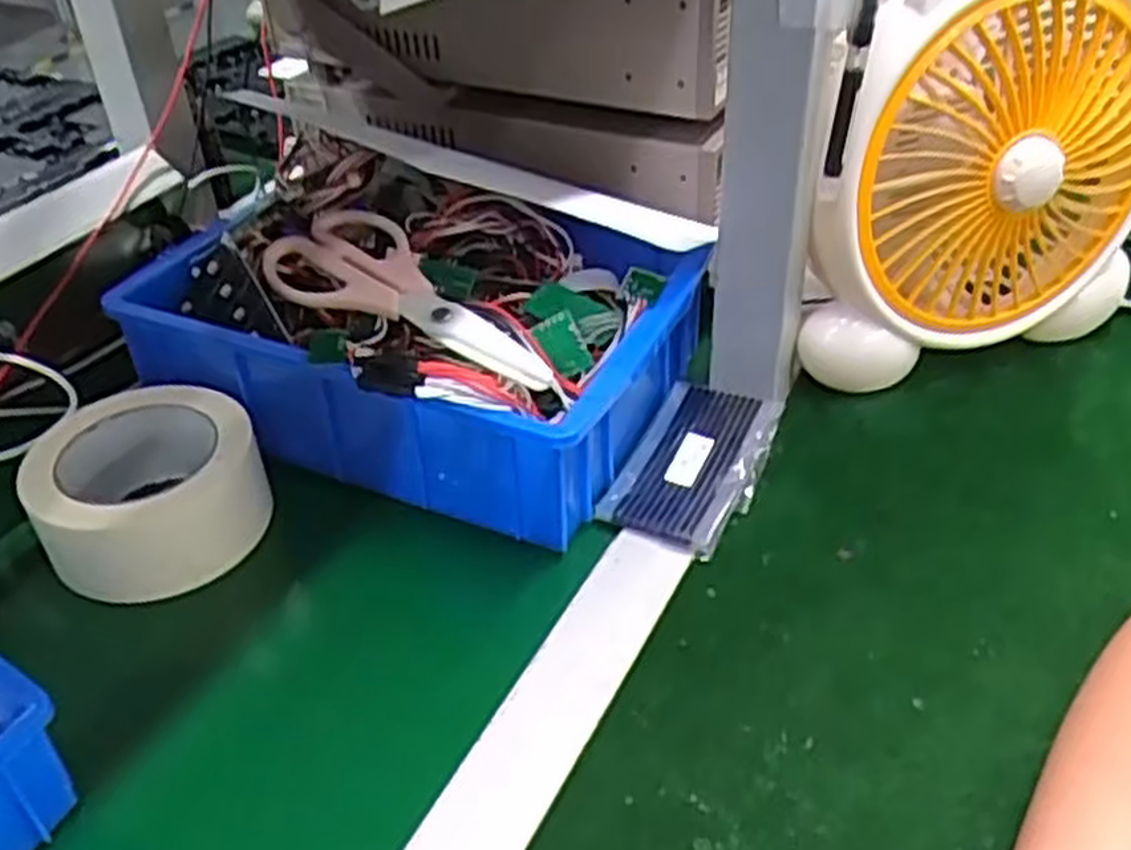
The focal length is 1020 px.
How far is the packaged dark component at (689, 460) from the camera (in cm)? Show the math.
Edge pixels: (716, 389), (658, 540)
True size ≈ 8.6 cm
Apparent size = √((716 - 658)² + (540 - 389)²) = 162 px
Depth = focal length × true size / apparent size = 1020 × 8.6 / 162 = 54.1 cm
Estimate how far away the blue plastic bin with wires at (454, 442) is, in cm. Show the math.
Edge pixels: (114, 286), (639, 442)
True size ≈ 30.8 cm
Apparent size = √((639 - 114)² + (442 - 286)²) = 548 px
Depth = focal length × true size / apparent size = 1020 × 30.8 / 548 = 57.3 cm
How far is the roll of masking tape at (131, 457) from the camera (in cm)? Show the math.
Edge pixels: (16, 493), (272, 493)
True size ≈ 13.2 cm
Apparent size = 272 - 16 = 256 px
Depth = focal length × true size / apparent size = 1020 × 13.2 / 256 = 52.6 cm
